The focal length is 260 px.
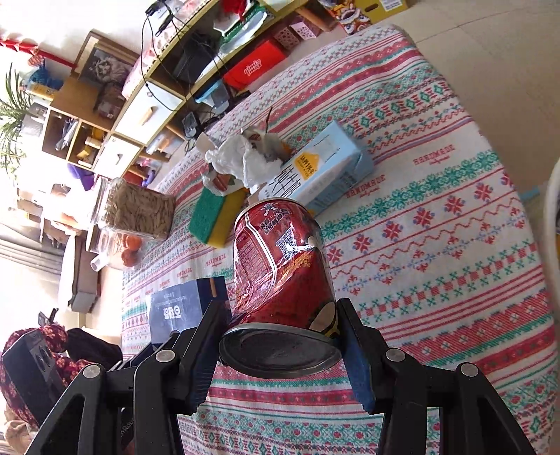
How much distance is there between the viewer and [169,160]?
137.6cm

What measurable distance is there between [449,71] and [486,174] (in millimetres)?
559

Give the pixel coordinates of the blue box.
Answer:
(185, 308)

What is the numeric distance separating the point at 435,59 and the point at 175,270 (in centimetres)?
80.4

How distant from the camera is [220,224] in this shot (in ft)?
1.034

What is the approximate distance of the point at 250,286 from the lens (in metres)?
0.095

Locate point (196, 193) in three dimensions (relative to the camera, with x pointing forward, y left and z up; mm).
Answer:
(401, 137, 70)

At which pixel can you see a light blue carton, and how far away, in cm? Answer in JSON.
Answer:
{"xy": [322, 174], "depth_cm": 21.1}

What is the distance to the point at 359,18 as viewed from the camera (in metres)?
0.637

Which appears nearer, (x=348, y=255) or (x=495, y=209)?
(x=495, y=209)

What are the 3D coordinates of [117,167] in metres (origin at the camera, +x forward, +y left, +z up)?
(1.256, 0.943, 0.396)

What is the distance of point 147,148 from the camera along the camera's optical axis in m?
1.219

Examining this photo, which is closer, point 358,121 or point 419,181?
point 419,181

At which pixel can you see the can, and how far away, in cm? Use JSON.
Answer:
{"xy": [280, 266], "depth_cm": 9.4}

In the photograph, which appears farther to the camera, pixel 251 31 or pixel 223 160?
pixel 251 31

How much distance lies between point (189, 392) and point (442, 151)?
9.29 inches

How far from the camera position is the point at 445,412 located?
0.159 feet

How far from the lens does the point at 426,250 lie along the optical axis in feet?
0.580

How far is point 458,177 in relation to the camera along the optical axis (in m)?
0.173

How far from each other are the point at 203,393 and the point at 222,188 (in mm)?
245
